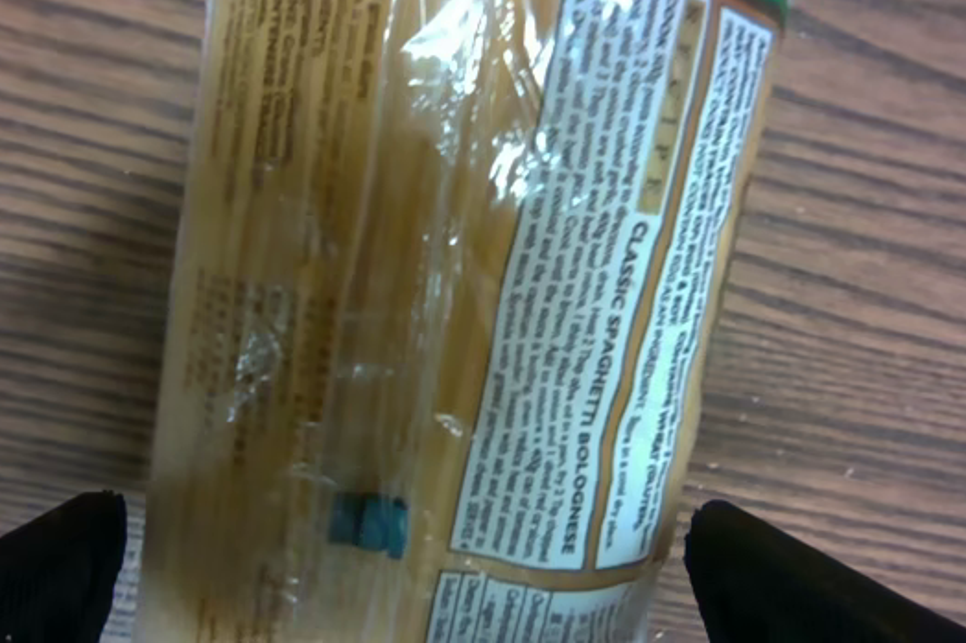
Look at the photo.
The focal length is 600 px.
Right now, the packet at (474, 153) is 60 millimetres from the gripper tips.
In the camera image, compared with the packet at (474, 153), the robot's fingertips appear lower.
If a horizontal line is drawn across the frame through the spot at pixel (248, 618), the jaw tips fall above it.
